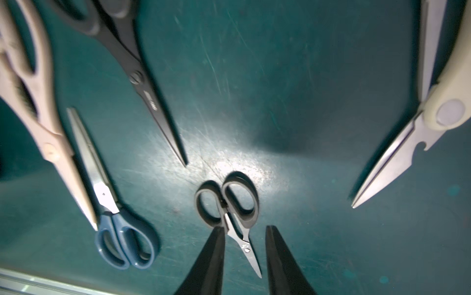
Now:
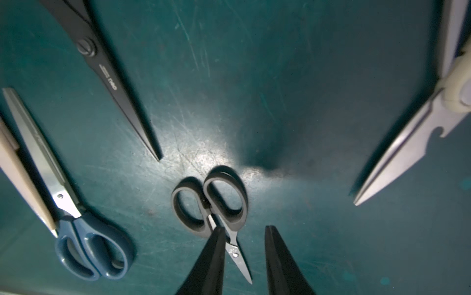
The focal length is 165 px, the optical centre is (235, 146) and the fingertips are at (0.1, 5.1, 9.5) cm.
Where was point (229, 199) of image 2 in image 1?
[243, 200]
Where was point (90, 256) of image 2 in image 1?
[123, 246]
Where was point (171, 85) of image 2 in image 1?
[198, 105]
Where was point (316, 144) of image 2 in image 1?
[318, 155]
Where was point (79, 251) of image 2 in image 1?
[115, 242]
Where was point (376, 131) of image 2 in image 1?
[370, 143]
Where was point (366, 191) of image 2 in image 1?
[361, 196]
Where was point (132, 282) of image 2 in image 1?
[156, 273]
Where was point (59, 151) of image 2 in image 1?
[105, 157]
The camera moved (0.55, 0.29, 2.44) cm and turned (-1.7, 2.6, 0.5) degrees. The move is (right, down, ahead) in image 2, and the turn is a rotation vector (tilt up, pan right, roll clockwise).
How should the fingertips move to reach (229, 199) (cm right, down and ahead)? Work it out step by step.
Same point in image 1: (243, 200)
Lens distortion: small
Without the rotation = (243, 200) rotated by (1.7, -2.6, -0.5) degrees = (236, 195)
Parallax in x = 236 - 229 = 7 px, too small to triangulate
Depth by eye ≈ 13.5 cm
Right of the camera ≈ -0.5 cm
Down from the camera ≈ 4.1 cm
From the fingertips = (right, down, depth) - fingertips = (-0.5, 4.1, 13.5) - (0.1, 5.1, 9.5) = (-0.6, -1.0, 4.0) cm
Between the fingers? no
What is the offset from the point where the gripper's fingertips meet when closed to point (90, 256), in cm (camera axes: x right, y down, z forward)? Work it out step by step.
Same point in image 1: (123, 246)
Lens distortion: small
Without the rotation = (123, 246) rotated by (1.7, -2.6, -0.5) degrees = (115, 244)
Parallax in x = 115 - 90 = 25 px
Pixels from centre = 115 - 235 = -120 px
Depth = (focal length * move right - pixels from centre * move ahead) / parallax = (165 * 0.55 - (-120) * 2.44) / 25 = (90.75 - (-292.8)) / 25 = 383.55 / 25 = 15.3 cm
Right of the camera ≈ -13.6 cm
Down from the camera ≈ 9.5 cm
From the fingertips = (right, down, depth) - fingertips = (-13.6, 9.5, 15.3) - (0.1, 5.1, 9.5) = (-13.7, 4.4, 5.8) cm
Between the fingers? no
